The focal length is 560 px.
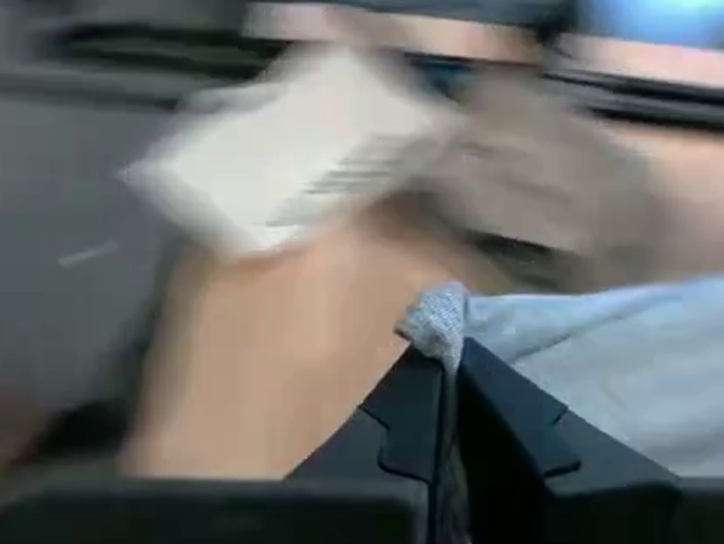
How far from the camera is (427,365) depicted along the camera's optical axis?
3.51 inches

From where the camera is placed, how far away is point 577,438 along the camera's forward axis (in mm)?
65

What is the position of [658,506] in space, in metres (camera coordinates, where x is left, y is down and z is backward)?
(-0.020, 0.015, -0.036)

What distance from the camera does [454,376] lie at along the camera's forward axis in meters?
0.089

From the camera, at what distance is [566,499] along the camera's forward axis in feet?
0.170

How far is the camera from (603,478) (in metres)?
0.056

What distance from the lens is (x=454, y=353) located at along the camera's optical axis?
9.3 cm

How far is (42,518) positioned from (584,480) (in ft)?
0.156

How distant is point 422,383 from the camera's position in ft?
0.271

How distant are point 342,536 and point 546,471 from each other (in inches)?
1.26

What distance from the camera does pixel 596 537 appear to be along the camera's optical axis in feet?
0.146

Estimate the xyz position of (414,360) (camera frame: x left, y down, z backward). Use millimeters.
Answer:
(-9, 15, -93)

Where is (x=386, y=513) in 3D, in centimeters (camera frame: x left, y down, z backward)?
(-0.2, 1.5, -3.4)

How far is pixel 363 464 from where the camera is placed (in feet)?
0.201

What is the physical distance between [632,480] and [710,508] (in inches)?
0.97
